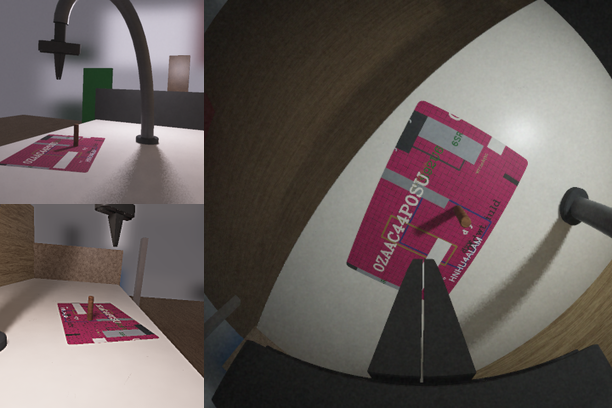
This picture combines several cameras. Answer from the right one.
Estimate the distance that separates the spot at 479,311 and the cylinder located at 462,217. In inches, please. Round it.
12 in.
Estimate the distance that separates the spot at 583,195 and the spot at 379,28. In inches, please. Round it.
55 in.
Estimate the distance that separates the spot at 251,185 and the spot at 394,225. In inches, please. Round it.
60 in.
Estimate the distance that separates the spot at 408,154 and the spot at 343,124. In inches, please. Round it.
35 in.
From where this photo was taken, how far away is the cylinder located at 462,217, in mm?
283 mm.
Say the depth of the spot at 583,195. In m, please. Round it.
0.30 m.
